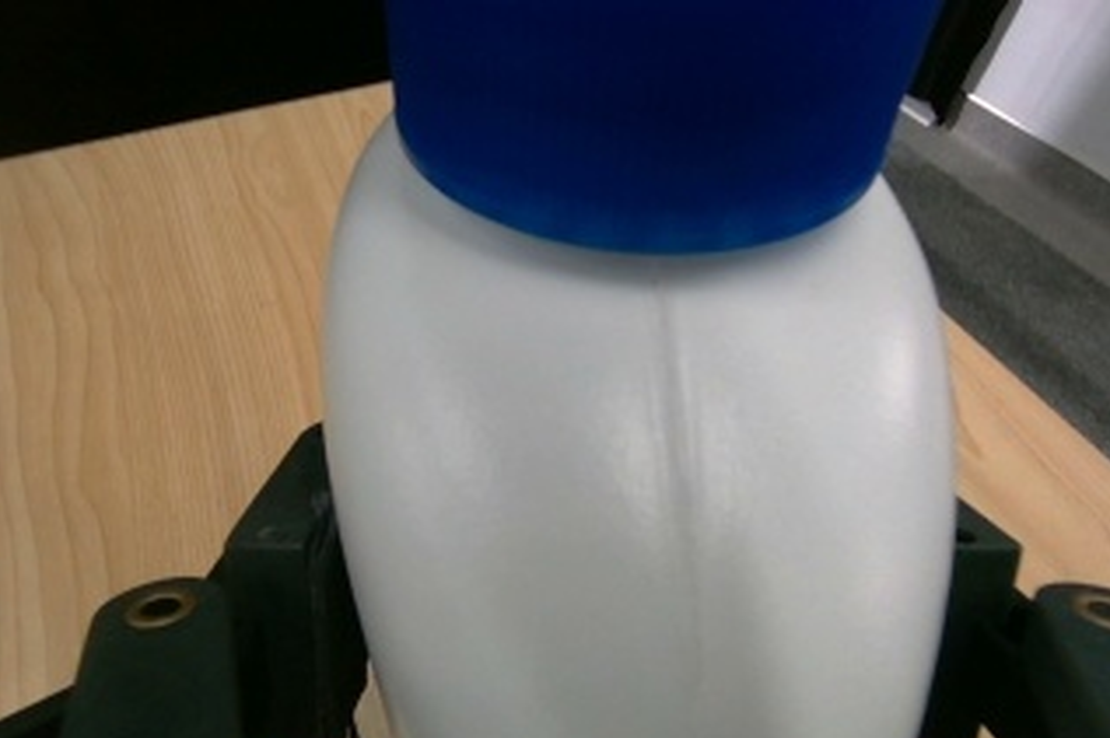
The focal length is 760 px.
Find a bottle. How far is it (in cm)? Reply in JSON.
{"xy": [649, 487], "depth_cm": 5.8}
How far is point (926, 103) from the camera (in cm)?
157.7
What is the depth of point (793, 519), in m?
0.06
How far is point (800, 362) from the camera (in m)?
0.06
